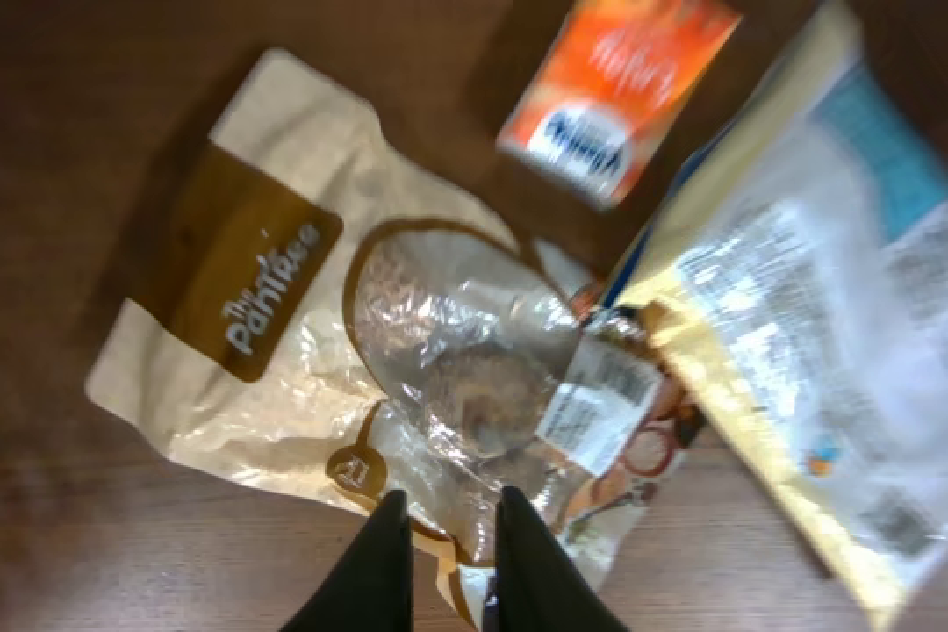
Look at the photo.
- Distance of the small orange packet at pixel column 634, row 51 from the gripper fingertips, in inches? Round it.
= 7
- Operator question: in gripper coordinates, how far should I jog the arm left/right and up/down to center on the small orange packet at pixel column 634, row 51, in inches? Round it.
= right: 2, up: 3
